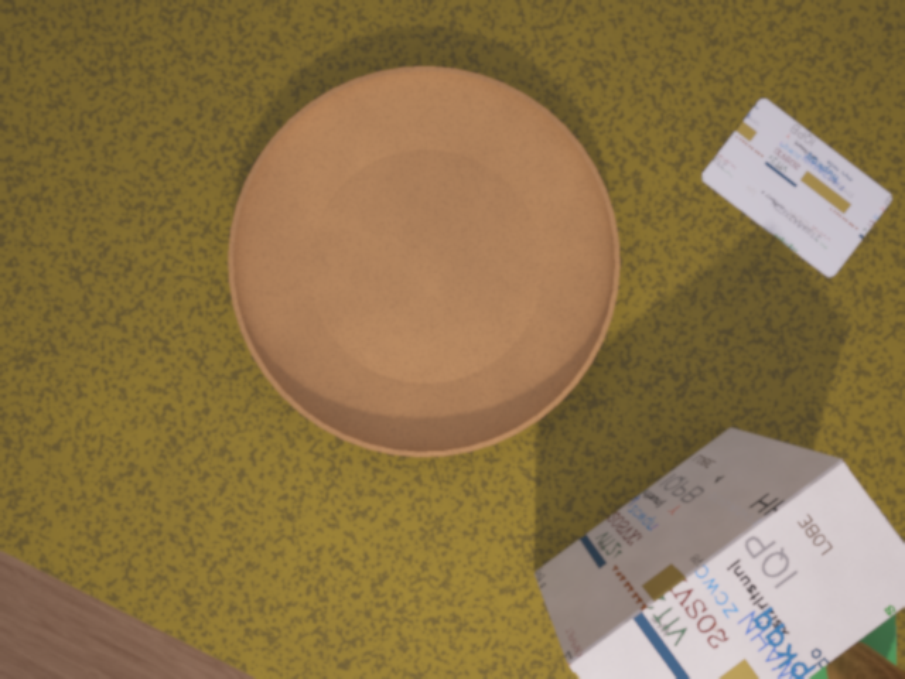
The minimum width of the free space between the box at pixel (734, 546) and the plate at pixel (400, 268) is 6.5 cm.
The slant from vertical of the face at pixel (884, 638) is 90°.
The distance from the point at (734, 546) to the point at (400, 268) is 18.7 cm.
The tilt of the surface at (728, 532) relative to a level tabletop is 89°.
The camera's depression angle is 89°.
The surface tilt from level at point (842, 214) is 0°.
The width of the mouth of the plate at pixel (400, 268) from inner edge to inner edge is 18.4 cm.
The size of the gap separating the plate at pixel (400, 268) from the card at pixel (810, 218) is 5.9 cm.
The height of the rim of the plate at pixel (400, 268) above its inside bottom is 1.7 cm.
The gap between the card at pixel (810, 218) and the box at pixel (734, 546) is 9.4 cm.
